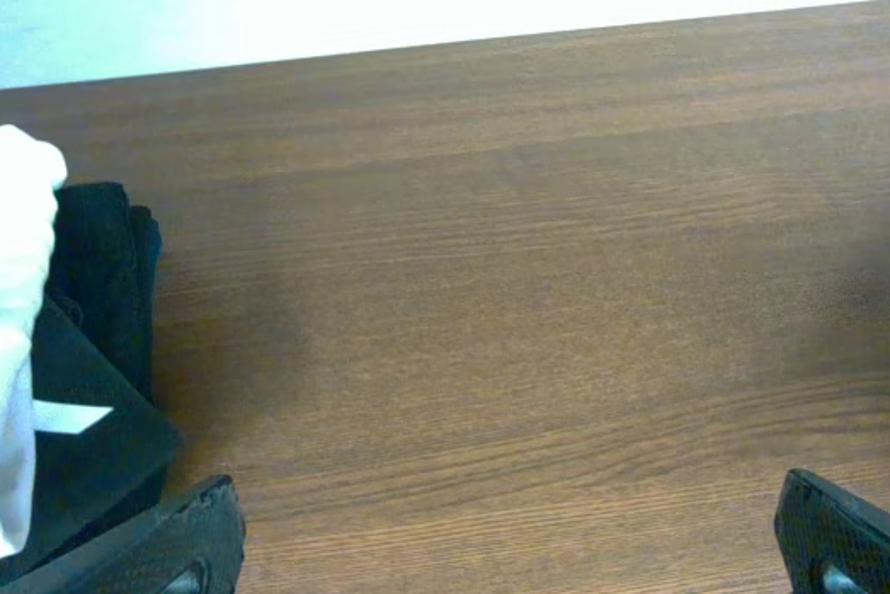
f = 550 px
Report fingertip-to-white garment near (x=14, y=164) range. In cm, please. 35.3 centimetres
